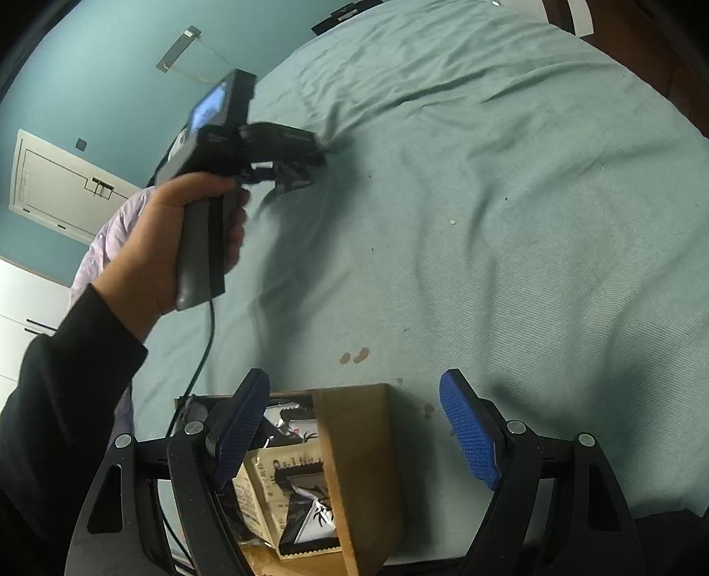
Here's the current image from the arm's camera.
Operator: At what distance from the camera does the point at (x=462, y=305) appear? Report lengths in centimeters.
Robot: 17 cm.
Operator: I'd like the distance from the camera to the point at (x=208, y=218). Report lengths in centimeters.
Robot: Roughly 18 cm from the viewpoint.
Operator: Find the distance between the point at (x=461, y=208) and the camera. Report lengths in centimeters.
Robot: Roughly 18 cm from the viewpoint.
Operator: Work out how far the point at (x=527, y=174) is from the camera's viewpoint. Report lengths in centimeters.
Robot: Somewhere near 16 cm.
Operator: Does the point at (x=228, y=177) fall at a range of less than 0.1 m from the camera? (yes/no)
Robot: no
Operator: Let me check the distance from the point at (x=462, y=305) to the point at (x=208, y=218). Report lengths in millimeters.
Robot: approx 191 mm
